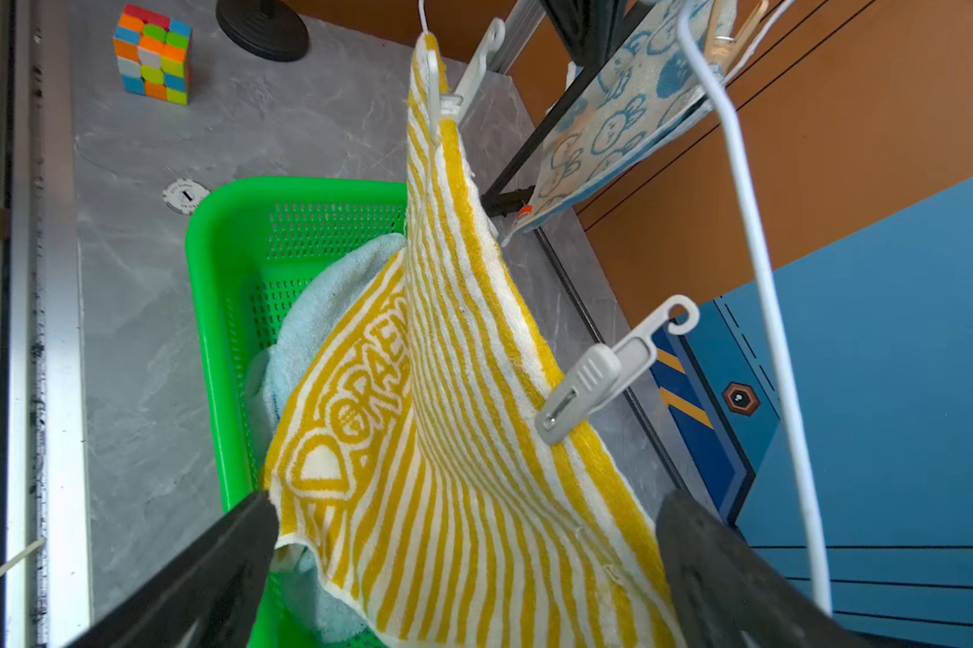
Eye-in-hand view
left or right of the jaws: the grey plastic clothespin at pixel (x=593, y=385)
Right!
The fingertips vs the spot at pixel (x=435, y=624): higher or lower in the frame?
In the frame, the fingertips appear higher than the spot at pixel (x=435, y=624).
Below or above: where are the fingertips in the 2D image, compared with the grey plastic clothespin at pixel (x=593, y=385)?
The fingertips appear below the grey plastic clothespin at pixel (x=593, y=385) in the 2D image.
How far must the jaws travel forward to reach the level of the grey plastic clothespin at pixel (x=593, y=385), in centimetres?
Close to 5.9cm.
